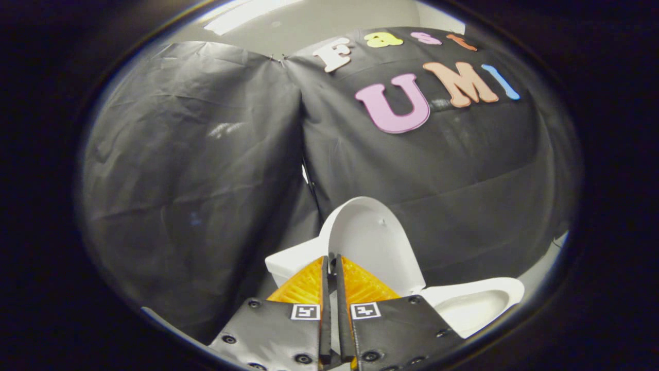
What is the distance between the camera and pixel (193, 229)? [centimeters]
30.3 cm.

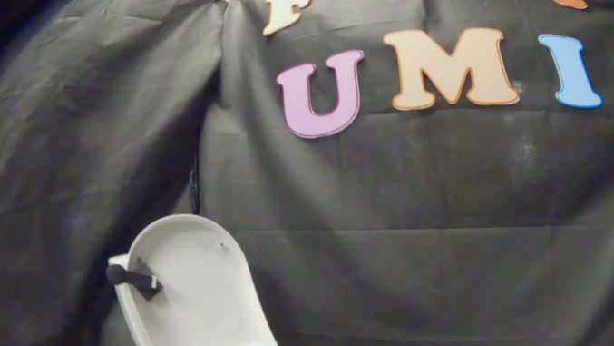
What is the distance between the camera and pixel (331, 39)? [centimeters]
88.3 cm.

